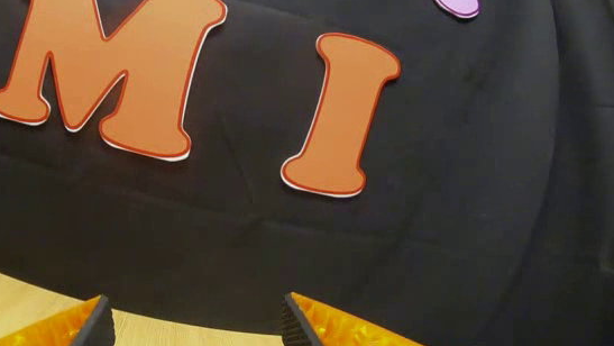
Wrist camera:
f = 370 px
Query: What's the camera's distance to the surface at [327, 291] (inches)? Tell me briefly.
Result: I'd say 27.3 inches.
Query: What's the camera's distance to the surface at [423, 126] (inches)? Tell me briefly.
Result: I'd say 26.5 inches.
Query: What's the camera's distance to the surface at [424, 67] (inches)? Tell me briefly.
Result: I'd say 25.9 inches.
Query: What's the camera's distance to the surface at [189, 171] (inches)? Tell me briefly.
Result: I'd say 21.7 inches.
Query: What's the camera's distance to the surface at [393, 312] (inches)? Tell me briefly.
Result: I'd say 29.6 inches.
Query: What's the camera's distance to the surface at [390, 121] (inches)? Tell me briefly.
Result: I'd say 25.5 inches.
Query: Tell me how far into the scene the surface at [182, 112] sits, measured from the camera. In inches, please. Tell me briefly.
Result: About 20.6 inches from the camera.
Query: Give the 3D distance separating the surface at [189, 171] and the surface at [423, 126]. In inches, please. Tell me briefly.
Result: Straight line: 17.5 inches.
